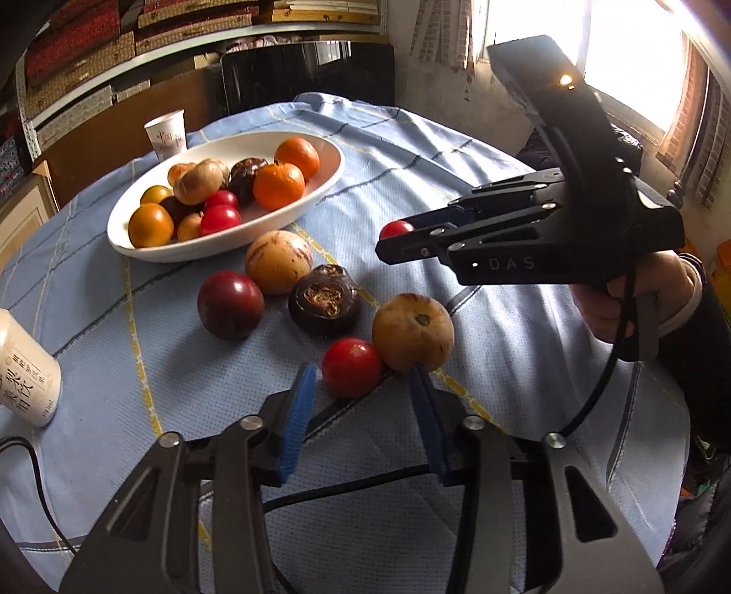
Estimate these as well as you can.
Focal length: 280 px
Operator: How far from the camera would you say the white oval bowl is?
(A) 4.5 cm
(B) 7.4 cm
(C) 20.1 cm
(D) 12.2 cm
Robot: C
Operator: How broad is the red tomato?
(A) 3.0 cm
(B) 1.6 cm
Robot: A
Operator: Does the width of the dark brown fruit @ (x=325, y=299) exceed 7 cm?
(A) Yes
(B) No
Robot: B
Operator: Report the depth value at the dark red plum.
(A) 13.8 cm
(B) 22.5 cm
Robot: A
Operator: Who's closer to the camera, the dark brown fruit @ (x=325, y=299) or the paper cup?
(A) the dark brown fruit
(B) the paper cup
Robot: A
